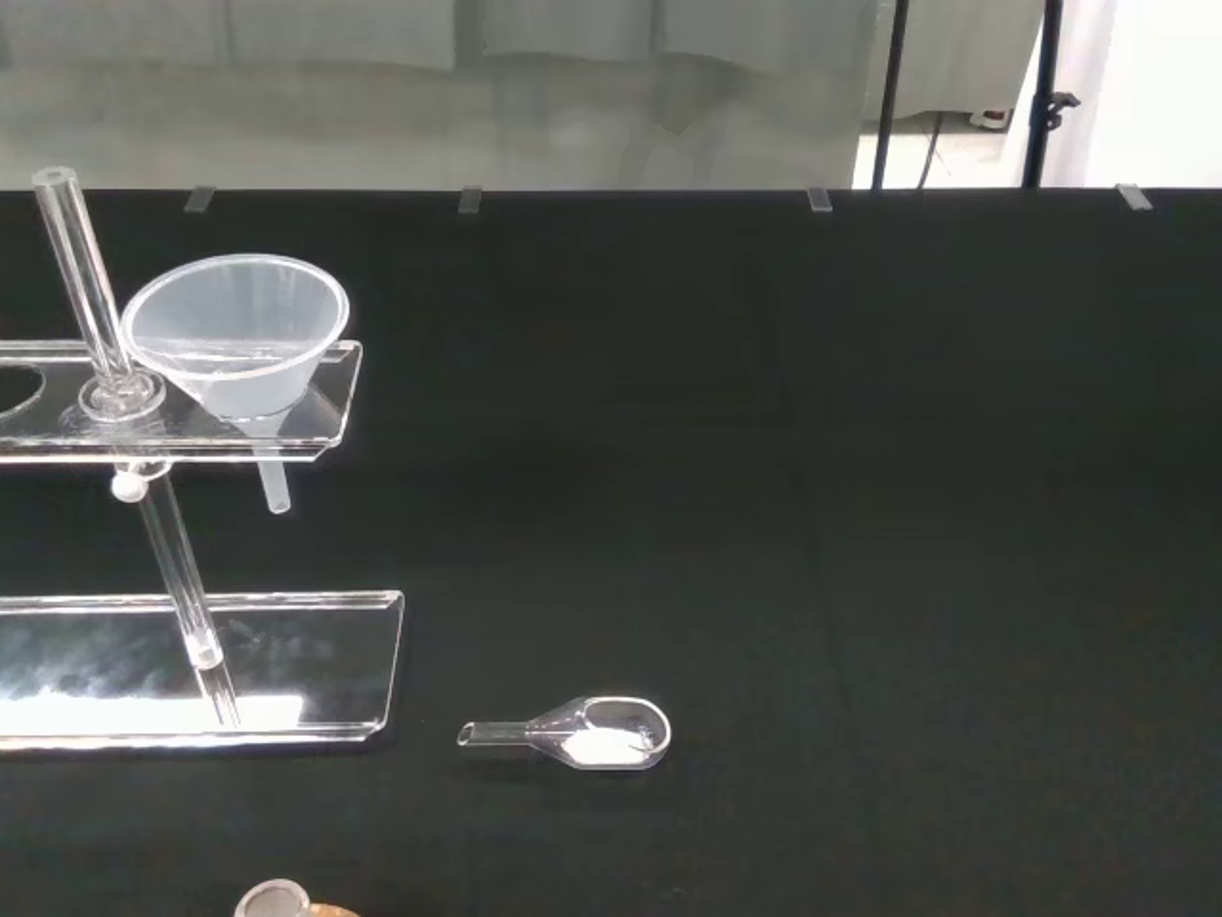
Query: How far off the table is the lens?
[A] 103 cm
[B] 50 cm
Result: B
